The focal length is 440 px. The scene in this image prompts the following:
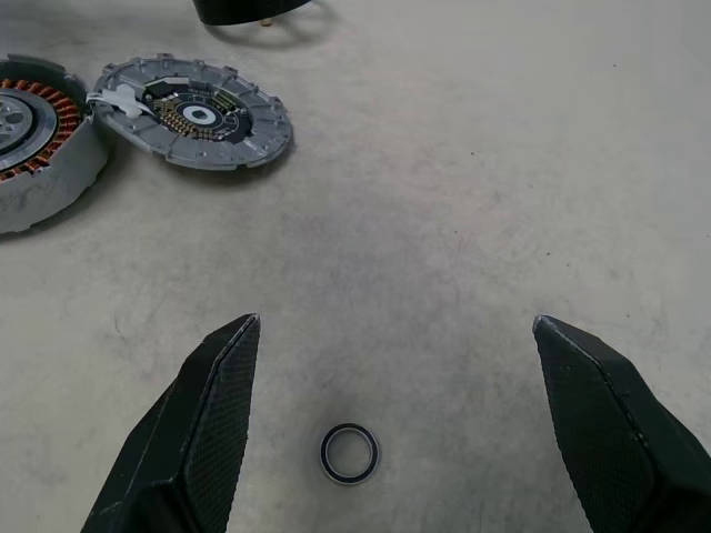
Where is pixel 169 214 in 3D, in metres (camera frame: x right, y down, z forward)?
(-0.075, -0.021, 0.180)

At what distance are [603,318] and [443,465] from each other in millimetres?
88

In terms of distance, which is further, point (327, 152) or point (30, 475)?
point (327, 152)

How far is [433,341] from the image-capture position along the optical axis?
15.7cm

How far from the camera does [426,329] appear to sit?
0.522 ft

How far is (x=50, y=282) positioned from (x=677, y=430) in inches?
7.18

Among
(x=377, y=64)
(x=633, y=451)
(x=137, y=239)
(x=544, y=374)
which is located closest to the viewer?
(x=633, y=451)

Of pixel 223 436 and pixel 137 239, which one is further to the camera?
pixel 137 239

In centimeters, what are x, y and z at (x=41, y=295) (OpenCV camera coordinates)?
(-10.9, 1.1, 15.1)

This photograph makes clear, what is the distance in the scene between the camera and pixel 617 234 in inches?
7.73

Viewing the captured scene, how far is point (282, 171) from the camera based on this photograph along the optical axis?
199 mm

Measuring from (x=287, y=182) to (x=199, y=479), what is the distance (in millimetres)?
147

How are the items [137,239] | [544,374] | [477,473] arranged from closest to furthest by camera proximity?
[544,374] → [477,473] → [137,239]

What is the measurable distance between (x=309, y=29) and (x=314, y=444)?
0.25 m

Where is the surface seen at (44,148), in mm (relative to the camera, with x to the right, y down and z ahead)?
(-122, -46, 171)

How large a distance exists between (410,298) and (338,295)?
1.08 inches

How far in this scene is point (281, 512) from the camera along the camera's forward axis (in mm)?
120

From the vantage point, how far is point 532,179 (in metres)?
0.21

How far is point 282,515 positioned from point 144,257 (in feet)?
0.34

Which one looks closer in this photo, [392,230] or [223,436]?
[223,436]

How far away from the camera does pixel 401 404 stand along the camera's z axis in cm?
14.2

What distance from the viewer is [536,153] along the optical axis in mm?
225

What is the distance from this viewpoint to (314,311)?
15.9 centimetres
